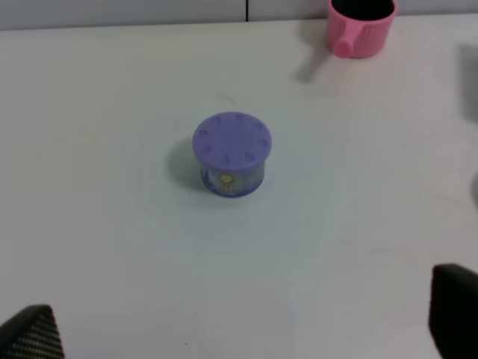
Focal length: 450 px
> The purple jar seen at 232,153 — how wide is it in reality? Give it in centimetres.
Roughly 6 centimetres.
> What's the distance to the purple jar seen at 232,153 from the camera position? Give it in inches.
Estimated at 15 inches.
